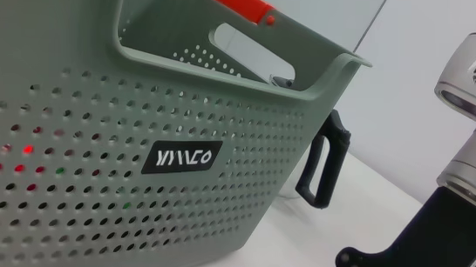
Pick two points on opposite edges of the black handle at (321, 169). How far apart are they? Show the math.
True size ~ 9.9 cm
Endpoints: (309, 203), (340, 119)
Size in pixels = sqrt((340 - 309)**2 + (203 - 119)**2) = 90 px
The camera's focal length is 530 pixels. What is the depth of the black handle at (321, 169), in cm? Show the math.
Distance from the camera = focal length * true size / size in pixels = 530 * 9.9 / 90 = 58.3 cm
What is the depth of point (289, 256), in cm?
49.6
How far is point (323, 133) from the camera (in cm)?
58.5
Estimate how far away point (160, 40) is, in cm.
56.2
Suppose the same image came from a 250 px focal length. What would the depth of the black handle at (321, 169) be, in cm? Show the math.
Distance from the camera = focal length * true size / size in pixels = 250 * 9.9 / 90 = 27.5 cm
